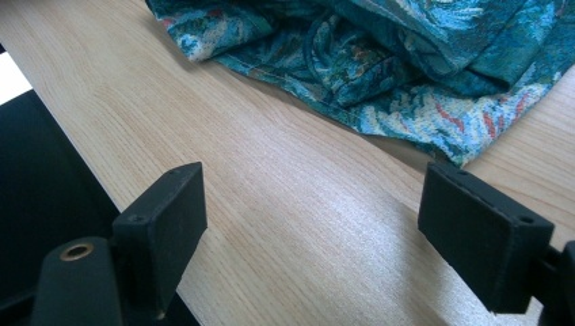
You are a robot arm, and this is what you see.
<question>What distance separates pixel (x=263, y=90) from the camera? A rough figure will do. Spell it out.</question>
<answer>one hundred forty-nine millimetres</answer>
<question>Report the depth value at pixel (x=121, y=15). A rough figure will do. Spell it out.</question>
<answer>two hundred millimetres</answer>
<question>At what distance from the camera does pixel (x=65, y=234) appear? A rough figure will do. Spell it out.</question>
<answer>one hundred eighteen millimetres</answer>
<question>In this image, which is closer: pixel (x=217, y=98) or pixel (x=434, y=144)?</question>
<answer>pixel (x=434, y=144)</answer>
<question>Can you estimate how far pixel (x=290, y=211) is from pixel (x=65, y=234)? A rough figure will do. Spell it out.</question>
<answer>ninety-one millimetres</answer>
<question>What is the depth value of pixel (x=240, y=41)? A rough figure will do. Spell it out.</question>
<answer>one hundred fifty-eight millimetres</answer>
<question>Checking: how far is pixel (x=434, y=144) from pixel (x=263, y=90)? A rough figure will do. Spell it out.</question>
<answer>eighty-three millimetres</answer>
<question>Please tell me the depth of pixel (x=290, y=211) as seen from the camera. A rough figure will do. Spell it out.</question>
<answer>one hundred fourteen millimetres</answer>
